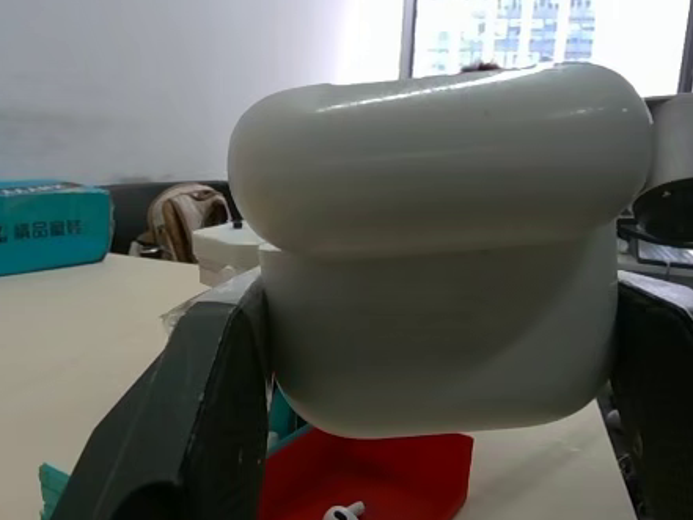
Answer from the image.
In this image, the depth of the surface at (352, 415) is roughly 93 mm.
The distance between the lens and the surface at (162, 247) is 1103 mm.
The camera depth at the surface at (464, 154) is 73 mm.
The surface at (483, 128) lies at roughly 73 mm from the camera.
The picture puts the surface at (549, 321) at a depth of 85 mm.
